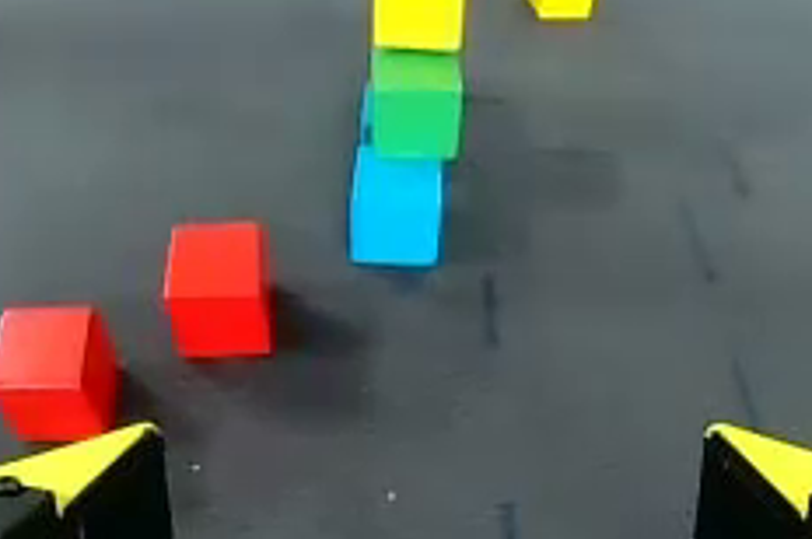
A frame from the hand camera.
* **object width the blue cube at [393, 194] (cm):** 3.0
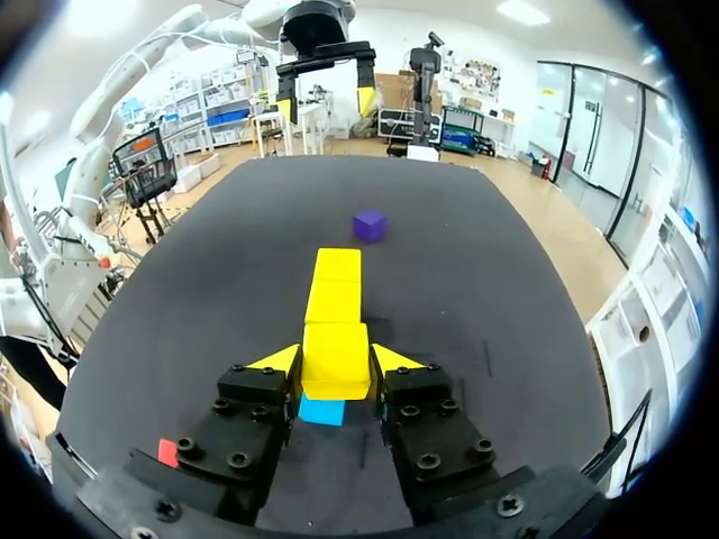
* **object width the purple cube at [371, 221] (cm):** 4.2
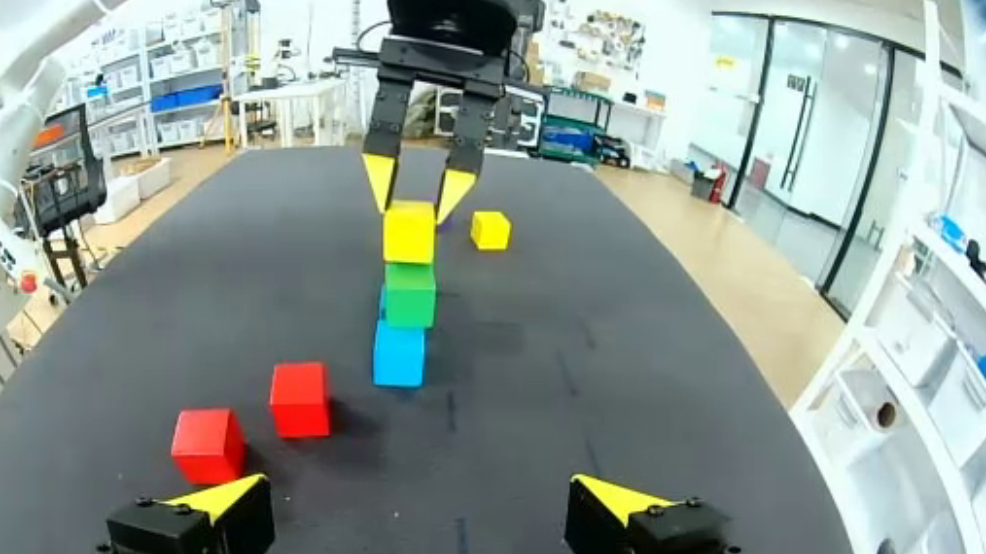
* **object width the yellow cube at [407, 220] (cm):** 3.0
